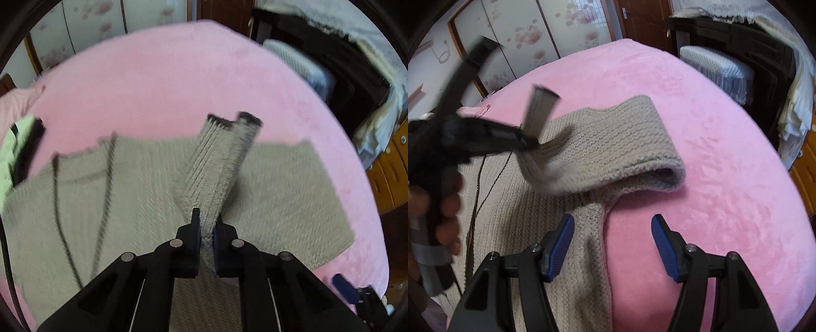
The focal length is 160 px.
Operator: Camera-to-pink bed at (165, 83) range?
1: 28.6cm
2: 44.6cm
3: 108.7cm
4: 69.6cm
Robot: 1
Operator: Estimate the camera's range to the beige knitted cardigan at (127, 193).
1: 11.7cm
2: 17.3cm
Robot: 2
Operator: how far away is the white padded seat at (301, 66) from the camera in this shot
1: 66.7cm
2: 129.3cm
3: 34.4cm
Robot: 1
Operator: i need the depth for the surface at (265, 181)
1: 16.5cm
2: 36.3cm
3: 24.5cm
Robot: 1
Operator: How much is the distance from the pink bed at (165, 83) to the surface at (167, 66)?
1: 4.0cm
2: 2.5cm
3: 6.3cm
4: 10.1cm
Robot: 4
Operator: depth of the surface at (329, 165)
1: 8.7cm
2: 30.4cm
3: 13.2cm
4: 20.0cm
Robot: 4
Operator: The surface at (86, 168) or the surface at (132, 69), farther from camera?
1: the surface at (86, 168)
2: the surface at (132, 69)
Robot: 2
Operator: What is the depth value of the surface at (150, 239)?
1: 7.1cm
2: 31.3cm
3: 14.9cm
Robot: 3
